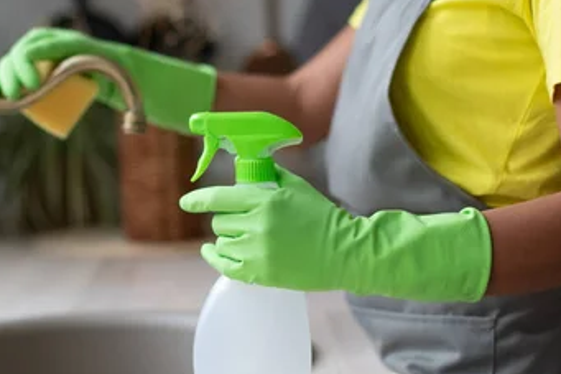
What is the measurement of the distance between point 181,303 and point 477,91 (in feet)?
1.95

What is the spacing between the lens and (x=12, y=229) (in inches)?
95.5

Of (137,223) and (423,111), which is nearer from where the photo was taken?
(423,111)

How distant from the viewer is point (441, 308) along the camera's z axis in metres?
1.27

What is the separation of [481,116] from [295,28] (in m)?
1.38

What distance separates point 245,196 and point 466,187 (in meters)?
0.35

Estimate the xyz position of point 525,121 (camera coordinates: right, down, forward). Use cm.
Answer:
(24, -6, 122)

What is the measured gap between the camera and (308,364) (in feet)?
3.51

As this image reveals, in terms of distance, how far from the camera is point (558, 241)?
104 cm

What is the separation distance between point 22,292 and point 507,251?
0.93 m

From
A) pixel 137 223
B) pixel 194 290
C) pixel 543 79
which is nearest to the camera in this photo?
pixel 543 79

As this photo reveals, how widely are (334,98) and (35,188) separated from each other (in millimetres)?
997

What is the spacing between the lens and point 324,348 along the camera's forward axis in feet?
4.44

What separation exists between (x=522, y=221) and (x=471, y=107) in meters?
0.23

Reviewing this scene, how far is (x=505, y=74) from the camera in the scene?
122 centimetres

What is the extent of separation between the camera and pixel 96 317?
61.0 inches

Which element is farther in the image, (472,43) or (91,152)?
(91,152)

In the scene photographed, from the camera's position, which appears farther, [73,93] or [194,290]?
[194,290]

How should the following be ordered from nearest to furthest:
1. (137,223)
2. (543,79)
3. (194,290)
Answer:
(543,79)
(194,290)
(137,223)

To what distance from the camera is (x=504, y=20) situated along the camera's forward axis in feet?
3.93

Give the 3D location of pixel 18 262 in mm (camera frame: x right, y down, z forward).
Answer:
(-427, 124, 2039)

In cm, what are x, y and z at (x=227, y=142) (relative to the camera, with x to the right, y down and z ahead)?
(-4, -4, 100)

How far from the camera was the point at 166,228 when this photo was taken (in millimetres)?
2253
